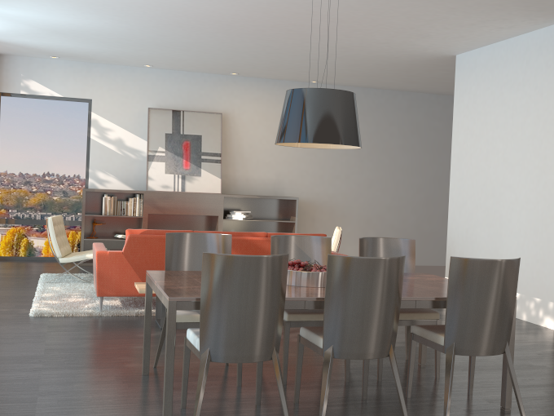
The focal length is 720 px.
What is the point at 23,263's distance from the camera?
1100 cm

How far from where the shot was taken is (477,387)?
16.4ft

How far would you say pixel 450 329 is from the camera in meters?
4.25

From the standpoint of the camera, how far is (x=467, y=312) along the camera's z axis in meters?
4.20

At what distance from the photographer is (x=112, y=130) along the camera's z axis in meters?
11.6

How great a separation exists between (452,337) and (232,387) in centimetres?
148

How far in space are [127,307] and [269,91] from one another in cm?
595

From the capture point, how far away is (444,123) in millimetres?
13236

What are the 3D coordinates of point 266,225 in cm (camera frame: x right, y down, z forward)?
(-19, 30, 1222)

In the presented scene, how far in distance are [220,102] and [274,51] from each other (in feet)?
8.20

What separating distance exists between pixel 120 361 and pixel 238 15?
162 inches

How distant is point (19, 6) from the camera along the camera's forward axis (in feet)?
25.8

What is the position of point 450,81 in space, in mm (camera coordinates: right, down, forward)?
(2807, -2041, 11634)

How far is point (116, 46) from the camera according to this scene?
999 cm

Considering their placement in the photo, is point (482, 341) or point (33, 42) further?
point (33, 42)

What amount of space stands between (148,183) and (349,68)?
3605 millimetres

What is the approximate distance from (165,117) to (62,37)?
2.54 m

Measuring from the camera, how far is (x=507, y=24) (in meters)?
7.58

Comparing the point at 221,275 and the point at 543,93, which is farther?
the point at 543,93

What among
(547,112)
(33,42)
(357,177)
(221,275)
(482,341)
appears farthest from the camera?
(357,177)

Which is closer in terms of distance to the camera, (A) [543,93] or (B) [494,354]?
(B) [494,354]

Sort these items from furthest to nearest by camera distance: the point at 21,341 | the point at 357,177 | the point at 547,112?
the point at 357,177 → the point at 547,112 → the point at 21,341

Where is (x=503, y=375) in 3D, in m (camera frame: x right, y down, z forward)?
(1.42, 1.04, 4.49)
